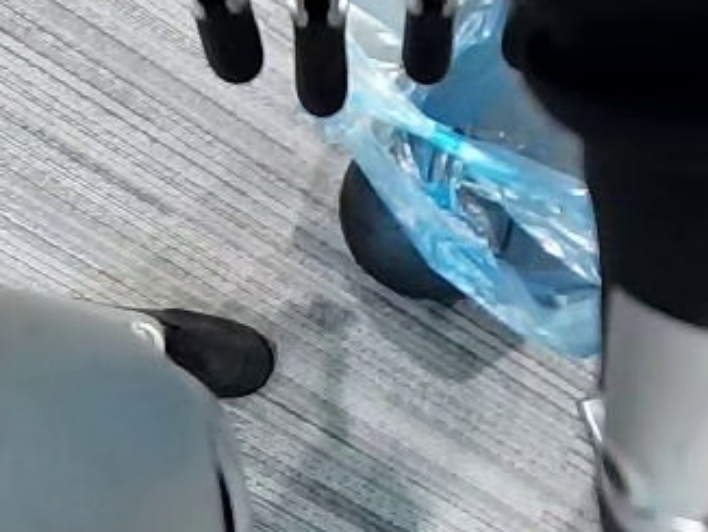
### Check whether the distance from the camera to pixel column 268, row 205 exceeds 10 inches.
yes

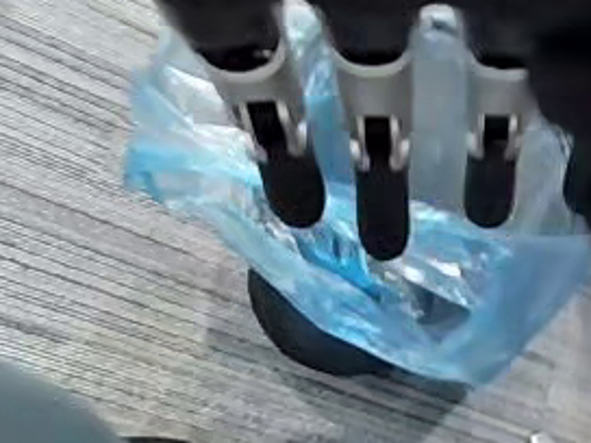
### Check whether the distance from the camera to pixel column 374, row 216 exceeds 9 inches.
no

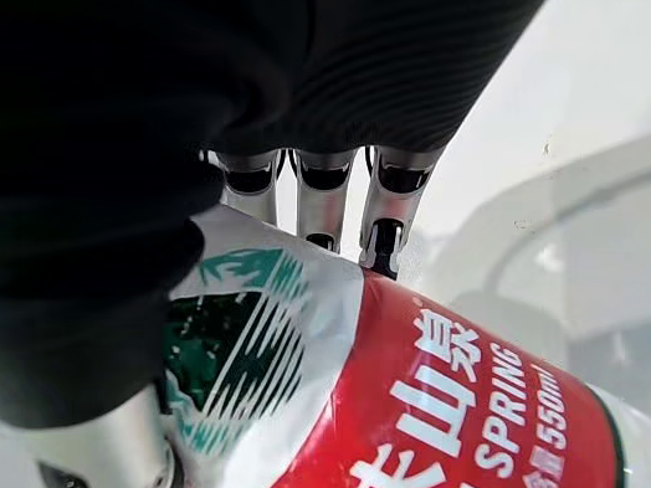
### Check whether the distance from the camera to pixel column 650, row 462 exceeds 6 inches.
no

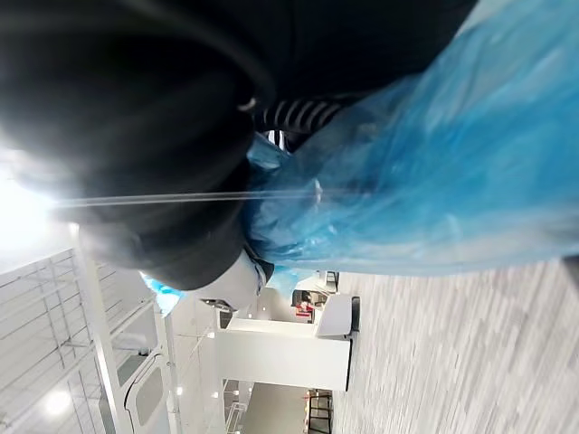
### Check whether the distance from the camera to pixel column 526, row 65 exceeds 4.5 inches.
no

